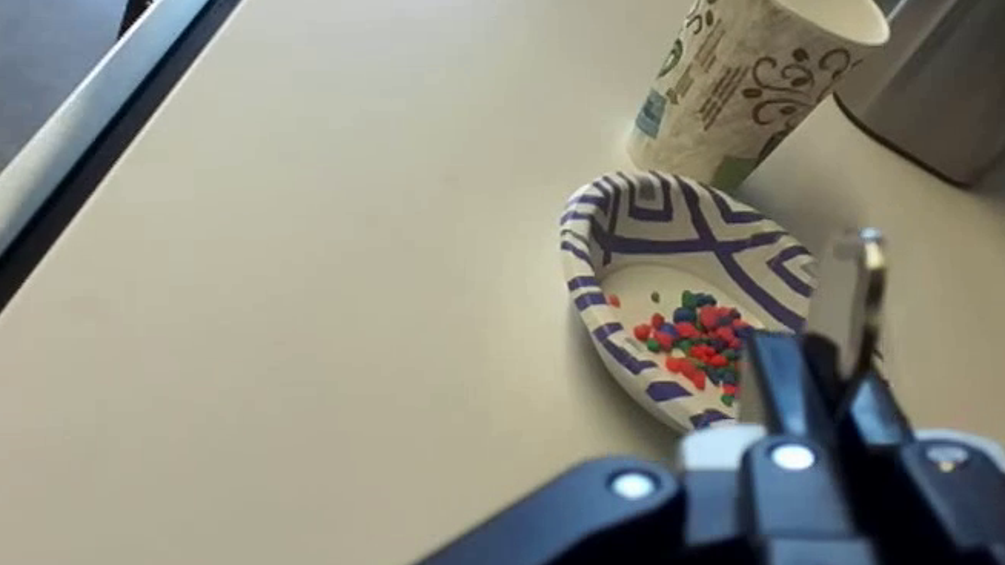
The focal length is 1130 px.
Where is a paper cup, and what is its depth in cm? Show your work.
Pixel: (781, 26)
Edges: (678, 33), (821, 98)
Size in pixels = sqrt((821 - 678)**2 + (98 - 33)**2) = 157 px
Physical size ~ 7.0 cm
Distance = focal length * physical size / size in pixels = 1130 * 7.0 / 157 = 50.4 cm
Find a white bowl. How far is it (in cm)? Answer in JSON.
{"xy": [666, 237], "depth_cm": 48.7}
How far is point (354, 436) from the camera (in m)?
0.349
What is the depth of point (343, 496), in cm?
33.2
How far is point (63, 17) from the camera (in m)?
1.665
